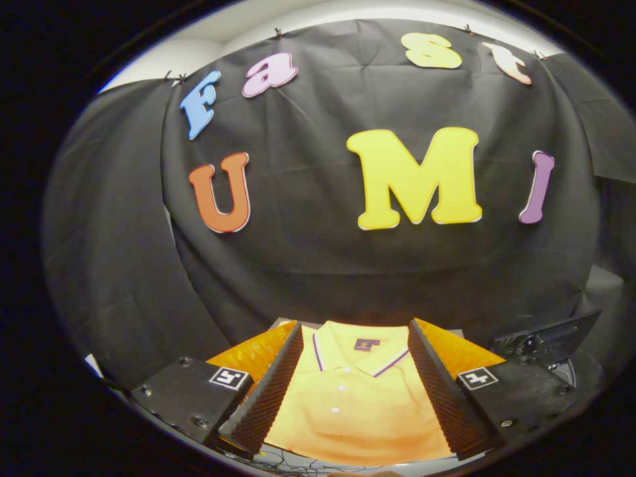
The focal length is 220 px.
1. For this photo, is point (x=405, y=296) or the folded yellow polo shirt seen at (x=354, y=405) closer to the camera?
folded yellow polo shirt seen at (x=354, y=405)
2. For this photo, is point (x=216, y=279) or point (x=259, y=185) closer to the camera?
point (x=259, y=185)
3. For this photo, is point (x=330, y=307) or point (x=389, y=352) closer to the camera?
point (x=389, y=352)
